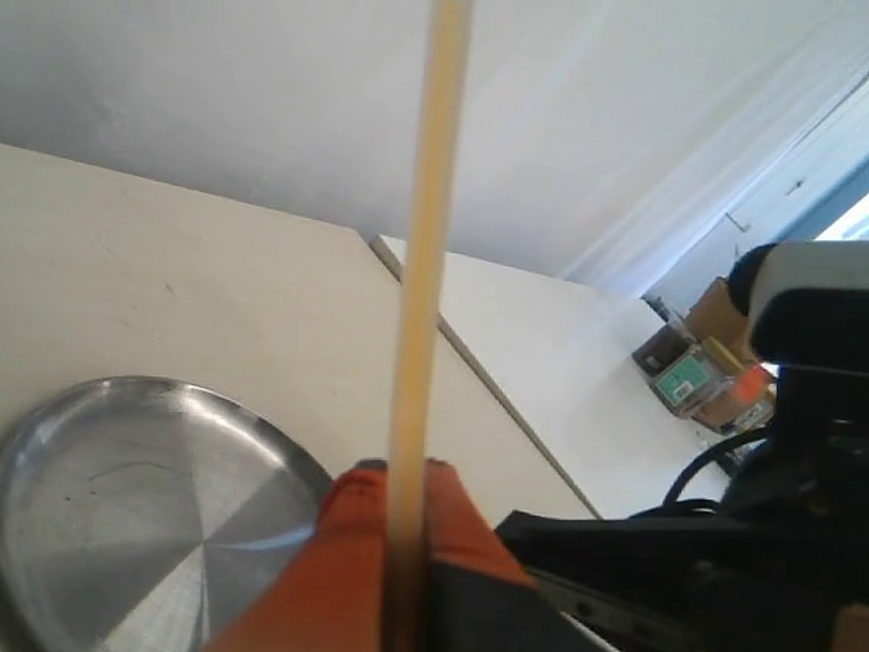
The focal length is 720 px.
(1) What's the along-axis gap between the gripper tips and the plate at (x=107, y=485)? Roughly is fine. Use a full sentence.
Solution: For the fingertips to be even with the plate, the arm must advance 27 cm.
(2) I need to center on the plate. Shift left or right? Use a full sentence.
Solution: Relative to the end effector, the plate falls on the left.
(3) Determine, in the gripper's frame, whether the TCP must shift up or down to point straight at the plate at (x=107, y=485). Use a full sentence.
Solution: To aim directly at the plate at (x=107, y=485), the end effector must shift, in its own frame, down.
